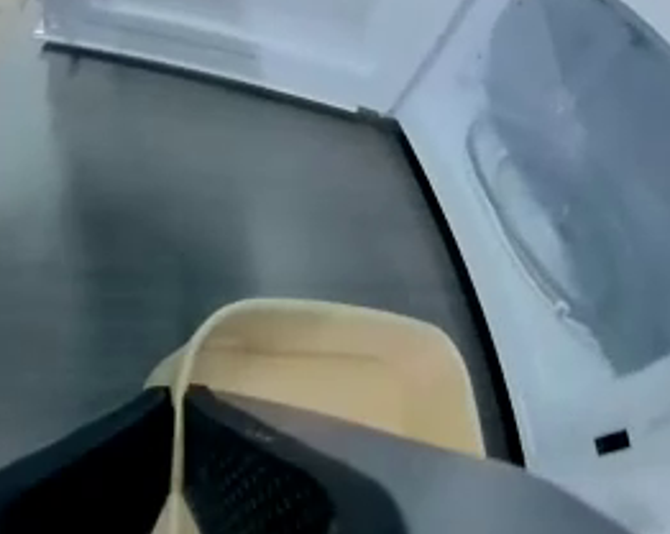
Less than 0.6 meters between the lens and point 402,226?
yes
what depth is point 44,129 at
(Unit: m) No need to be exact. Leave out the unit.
0.21
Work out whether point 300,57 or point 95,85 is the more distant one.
point 300,57
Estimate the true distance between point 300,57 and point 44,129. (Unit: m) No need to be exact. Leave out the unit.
0.23
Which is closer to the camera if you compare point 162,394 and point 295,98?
point 162,394
